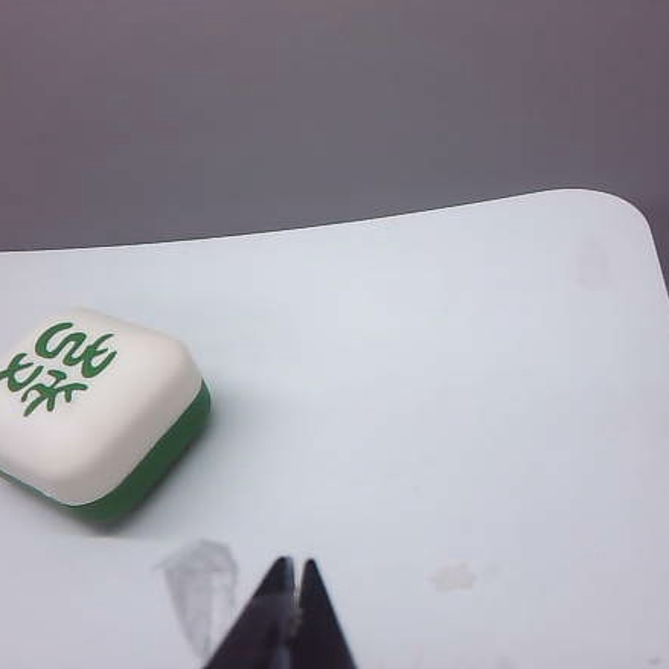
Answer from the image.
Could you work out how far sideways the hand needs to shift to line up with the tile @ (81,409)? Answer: left by 11.6 cm
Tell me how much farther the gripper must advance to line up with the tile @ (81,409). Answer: 17.1 cm
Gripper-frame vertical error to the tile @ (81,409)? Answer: down by 11.8 cm
